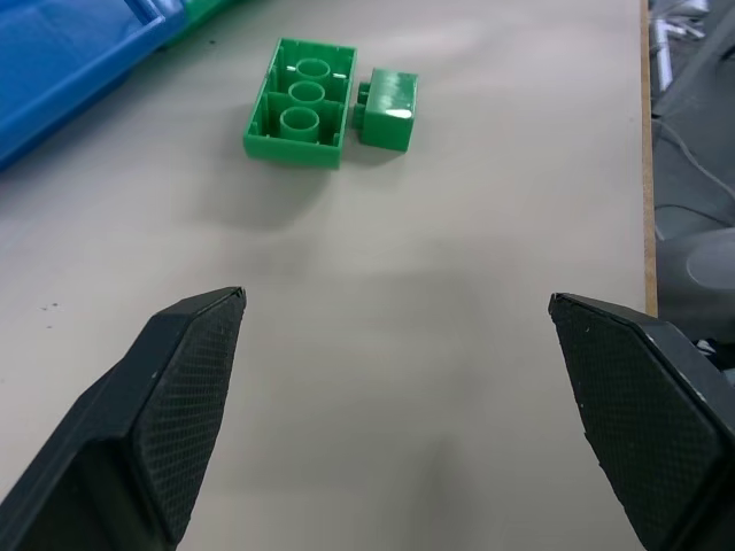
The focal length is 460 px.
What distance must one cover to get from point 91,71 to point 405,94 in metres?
0.108

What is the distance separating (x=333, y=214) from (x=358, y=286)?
0.106 ft

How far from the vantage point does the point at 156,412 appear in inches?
2.39

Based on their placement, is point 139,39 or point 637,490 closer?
point 637,490

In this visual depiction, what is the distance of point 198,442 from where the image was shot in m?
0.073

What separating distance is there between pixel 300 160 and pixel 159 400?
10.6 centimetres

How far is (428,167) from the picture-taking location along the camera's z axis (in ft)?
0.586

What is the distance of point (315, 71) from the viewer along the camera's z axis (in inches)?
6.91

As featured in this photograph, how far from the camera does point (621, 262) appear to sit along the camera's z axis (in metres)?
0.158

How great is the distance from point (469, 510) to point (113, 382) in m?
0.081

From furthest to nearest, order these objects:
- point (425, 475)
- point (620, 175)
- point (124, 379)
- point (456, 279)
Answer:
point (620, 175)
point (456, 279)
point (425, 475)
point (124, 379)

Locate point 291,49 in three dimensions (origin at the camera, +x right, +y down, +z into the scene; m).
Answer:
(-0.029, -0.090, 0.177)

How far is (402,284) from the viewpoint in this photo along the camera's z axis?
144 mm

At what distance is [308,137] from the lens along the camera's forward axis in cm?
15.2

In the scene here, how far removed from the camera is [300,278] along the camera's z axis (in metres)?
0.142

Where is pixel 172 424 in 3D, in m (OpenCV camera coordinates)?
(-0.028, 0.021, 0.065)

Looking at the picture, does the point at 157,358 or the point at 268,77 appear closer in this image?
the point at 157,358

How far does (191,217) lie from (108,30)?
0.067 metres

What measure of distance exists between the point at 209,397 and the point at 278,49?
14.3 centimetres

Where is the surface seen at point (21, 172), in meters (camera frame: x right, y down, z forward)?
(-0.120, -0.036, 0.156)

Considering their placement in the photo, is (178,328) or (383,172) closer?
(178,328)

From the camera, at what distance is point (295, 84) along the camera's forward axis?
0.163m

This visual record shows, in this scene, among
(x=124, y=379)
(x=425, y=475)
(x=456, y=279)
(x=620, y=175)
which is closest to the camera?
(x=124, y=379)
